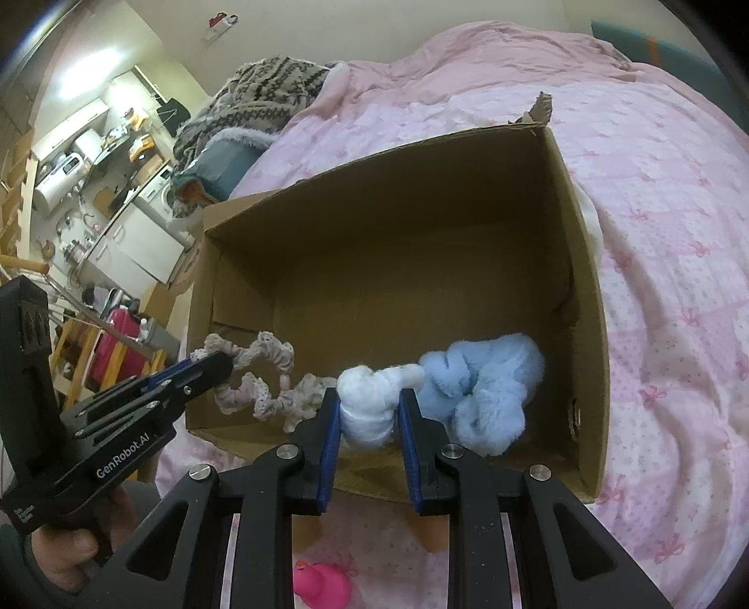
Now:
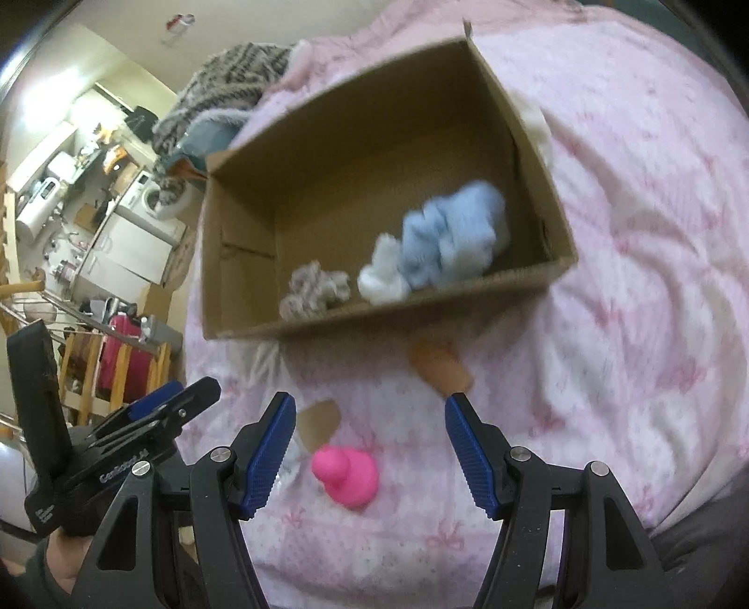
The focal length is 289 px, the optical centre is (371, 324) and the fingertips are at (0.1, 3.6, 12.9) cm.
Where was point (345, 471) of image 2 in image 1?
[319, 590]
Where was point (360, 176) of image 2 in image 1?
[379, 263]
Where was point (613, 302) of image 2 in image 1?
[621, 478]
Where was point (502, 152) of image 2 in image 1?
[548, 267]
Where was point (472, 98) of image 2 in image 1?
[528, 198]
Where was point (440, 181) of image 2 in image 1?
[470, 295]
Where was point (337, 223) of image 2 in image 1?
[344, 317]
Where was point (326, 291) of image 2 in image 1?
[313, 397]
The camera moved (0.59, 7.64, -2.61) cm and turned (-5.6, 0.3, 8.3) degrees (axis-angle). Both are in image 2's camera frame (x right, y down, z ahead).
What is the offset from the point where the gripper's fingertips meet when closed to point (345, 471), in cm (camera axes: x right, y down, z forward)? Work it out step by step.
In image 1: (319, 590)
Lens distortion: too large to triangulate
Estimated depth ~ 17.9 cm
Right of the camera ~ -1.8 cm
Down from the camera ~ 10.0 cm
Offset = (right, down, depth) - fingertips = (-1.8, 10.0, 17.9) - (0.1, 3.6, 12.9) = (-1.9, 6.4, 5.0) cm
If I closed now, would that point be between the fingertips? no
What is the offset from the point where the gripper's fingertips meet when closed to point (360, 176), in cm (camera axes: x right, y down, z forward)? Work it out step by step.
In image 1: (379, 263)
Lens distortion: too large to triangulate
Estimated depth ~ 27.2 cm
Right of the camera ~ -1.2 cm
Down from the camera ~ -15.4 cm
Offset = (right, down, depth) - fingertips = (-1.2, -15.4, 27.2) - (0.1, 3.6, 12.9) = (-1.3, -19.0, 14.3) cm
If I closed now, would that point be between the fingertips? no
